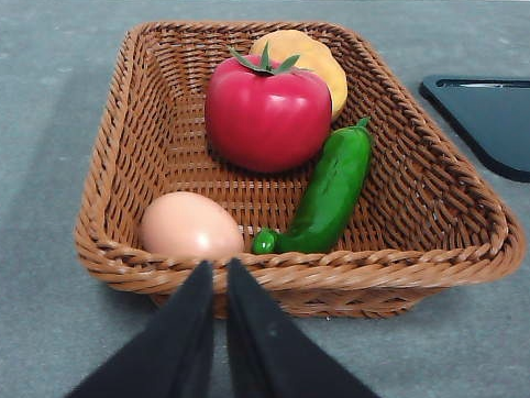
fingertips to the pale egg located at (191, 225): 4.9 inches
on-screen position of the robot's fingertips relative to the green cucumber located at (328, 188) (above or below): below
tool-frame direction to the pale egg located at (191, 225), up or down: down
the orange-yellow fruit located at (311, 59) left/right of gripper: right
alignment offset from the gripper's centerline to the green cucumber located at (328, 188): 2.4 inches to the right and 1.9 inches down
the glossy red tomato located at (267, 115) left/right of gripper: right
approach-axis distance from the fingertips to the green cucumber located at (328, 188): 6.2 inches
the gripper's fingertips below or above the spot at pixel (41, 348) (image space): above
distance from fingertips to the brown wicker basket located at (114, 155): 6.0 inches
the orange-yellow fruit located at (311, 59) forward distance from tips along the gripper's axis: 10.1 inches
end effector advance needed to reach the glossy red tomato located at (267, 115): 7.5 inches
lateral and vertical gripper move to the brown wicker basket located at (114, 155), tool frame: 2.2 inches to the left and 0.8 inches down
